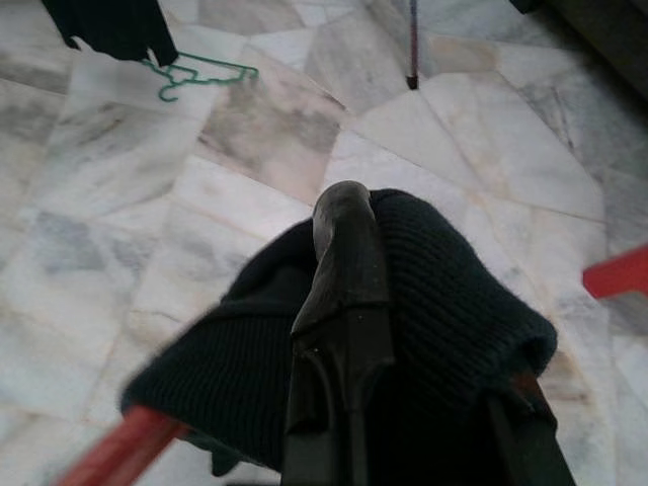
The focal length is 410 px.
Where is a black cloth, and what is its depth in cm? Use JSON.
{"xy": [140, 30], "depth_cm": 71.9}
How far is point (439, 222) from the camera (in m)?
0.079
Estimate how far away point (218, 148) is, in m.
0.887
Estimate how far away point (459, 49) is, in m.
1.056
